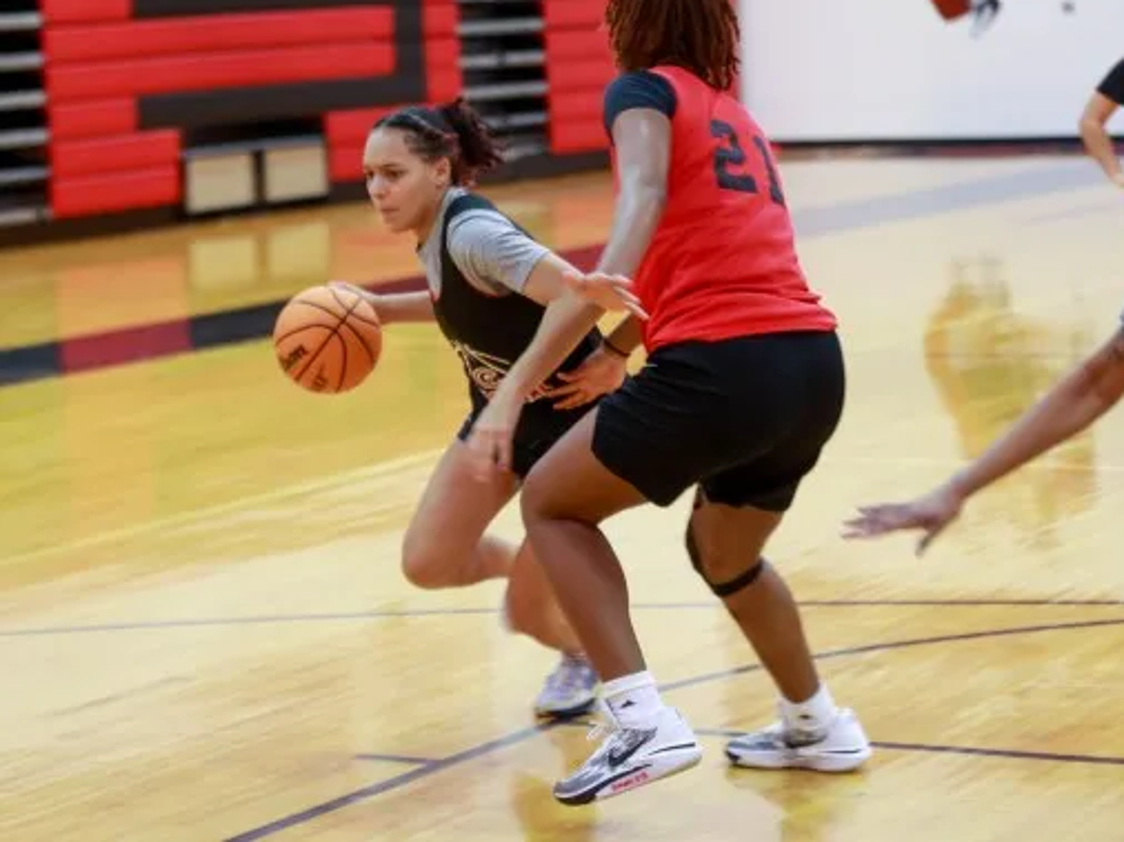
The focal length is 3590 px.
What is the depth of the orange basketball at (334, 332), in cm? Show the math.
Opposite edges: (327, 283), (327, 394)
Real size: about 26.9 cm
Apparent size = 394 - 283 = 111 px
Distance from the camera = focal length * real size / apparent size = 3590 * 26.9 / 111 = 870.0 cm
